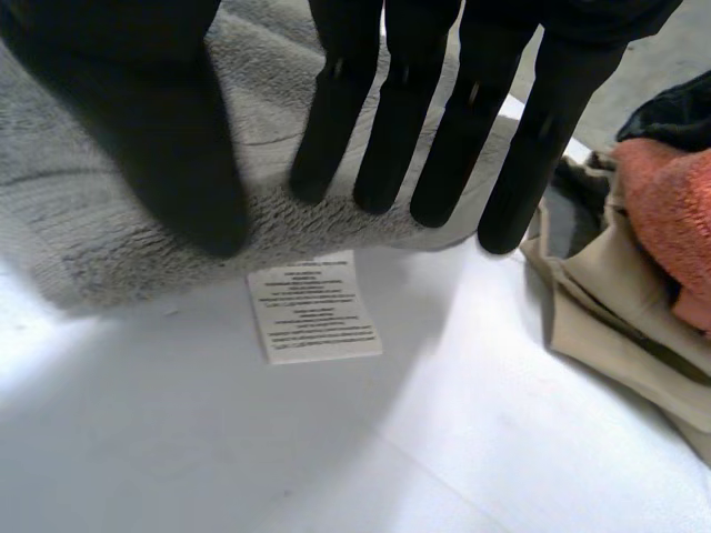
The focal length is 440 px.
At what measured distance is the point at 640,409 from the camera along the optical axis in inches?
7.93

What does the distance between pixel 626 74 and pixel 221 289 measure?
1.850 ft

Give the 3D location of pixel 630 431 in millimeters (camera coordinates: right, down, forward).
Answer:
(122, 74, 190)

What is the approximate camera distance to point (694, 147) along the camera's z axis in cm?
22.0

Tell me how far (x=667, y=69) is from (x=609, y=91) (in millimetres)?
58

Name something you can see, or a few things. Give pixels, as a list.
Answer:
- white care label (313, 305)

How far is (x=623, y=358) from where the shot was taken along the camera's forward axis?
20.0 cm

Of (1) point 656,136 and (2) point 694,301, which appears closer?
(2) point 694,301

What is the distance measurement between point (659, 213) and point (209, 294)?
172mm

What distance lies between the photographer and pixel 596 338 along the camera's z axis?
0.205 metres

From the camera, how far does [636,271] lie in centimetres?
18.8

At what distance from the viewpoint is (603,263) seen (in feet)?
0.623

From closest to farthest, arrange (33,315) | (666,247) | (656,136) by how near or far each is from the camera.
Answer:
(33,315), (666,247), (656,136)

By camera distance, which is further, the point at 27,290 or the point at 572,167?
the point at 572,167

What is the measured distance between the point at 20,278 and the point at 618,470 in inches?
8.90

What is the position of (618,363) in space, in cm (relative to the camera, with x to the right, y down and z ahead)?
(12.2, 4.6, 19.9)

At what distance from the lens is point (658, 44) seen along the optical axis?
48.6 centimetres

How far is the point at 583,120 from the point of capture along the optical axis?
0.555m
